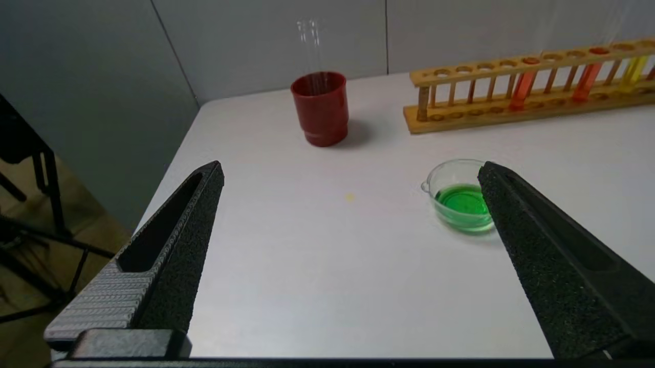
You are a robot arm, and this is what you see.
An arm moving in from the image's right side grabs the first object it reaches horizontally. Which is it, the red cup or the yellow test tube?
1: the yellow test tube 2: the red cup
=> 1
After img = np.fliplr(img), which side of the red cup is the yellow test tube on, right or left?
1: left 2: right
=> 1
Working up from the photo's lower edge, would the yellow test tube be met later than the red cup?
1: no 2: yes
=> 2
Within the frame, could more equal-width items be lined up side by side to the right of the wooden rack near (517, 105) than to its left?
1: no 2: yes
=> 1
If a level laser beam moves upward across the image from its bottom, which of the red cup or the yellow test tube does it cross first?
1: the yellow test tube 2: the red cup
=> 2
